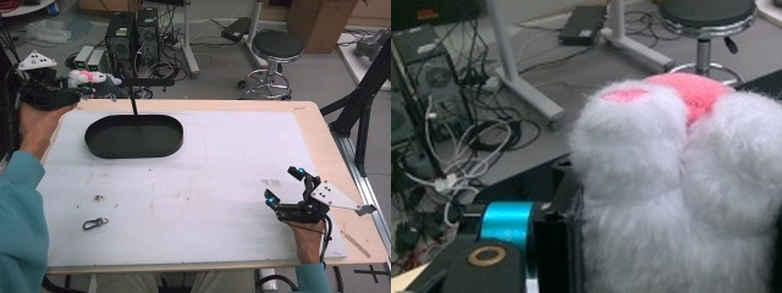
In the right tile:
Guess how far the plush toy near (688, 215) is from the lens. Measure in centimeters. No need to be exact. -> Somewhere near 8 cm.
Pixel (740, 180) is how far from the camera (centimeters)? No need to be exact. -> About 7 cm from the camera.
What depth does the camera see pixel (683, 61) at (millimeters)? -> Its depth is about 2007 mm.
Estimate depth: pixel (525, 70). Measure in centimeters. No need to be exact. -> Roughly 207 cm.
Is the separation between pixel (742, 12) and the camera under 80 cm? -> No.
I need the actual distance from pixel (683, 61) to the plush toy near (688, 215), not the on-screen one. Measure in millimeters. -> I get 2028 mm.
